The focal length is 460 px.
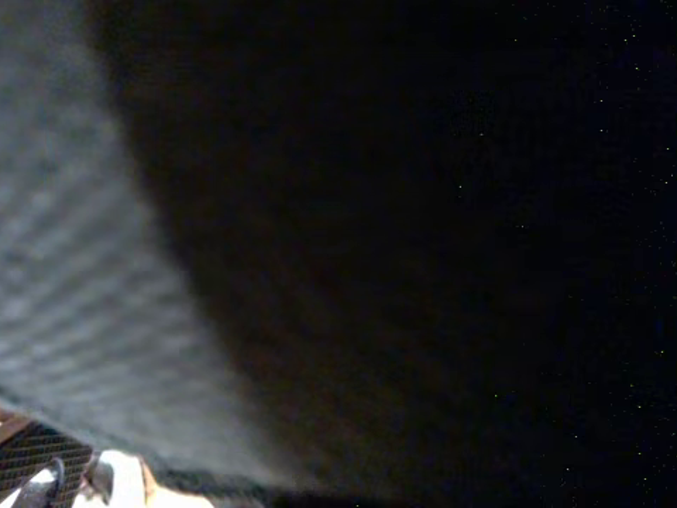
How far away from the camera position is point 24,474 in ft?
0.234

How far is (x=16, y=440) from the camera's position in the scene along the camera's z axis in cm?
6.9

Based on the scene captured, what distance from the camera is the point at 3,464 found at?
0.066 m

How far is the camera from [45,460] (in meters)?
0.077

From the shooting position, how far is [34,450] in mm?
74

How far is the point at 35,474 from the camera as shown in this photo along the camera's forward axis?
76mm
